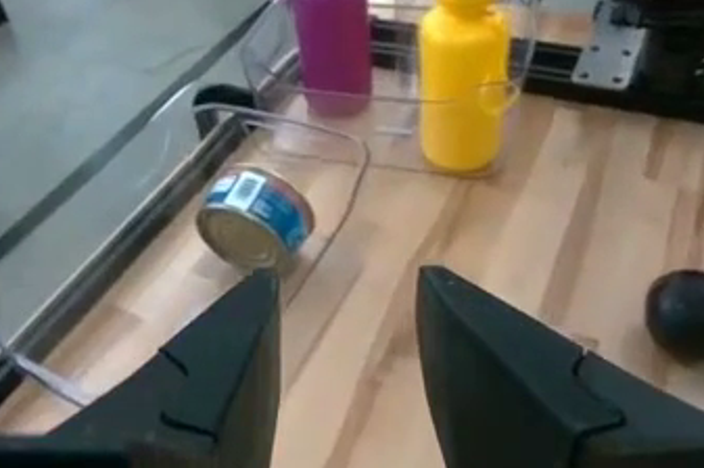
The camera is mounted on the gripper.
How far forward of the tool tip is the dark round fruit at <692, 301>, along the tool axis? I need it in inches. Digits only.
10.7
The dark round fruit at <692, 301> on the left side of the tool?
No
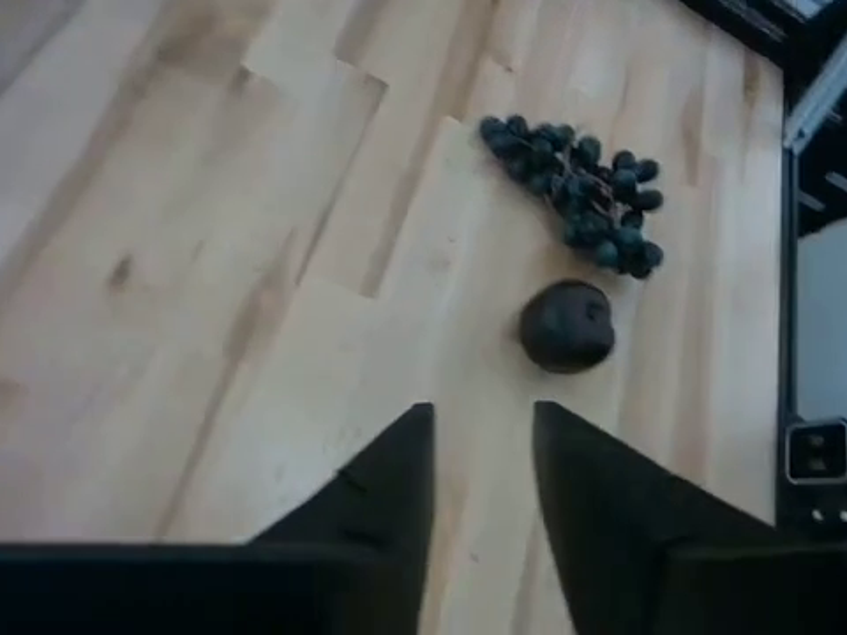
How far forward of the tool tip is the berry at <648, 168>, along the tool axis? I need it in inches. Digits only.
11.9
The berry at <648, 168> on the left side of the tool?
No
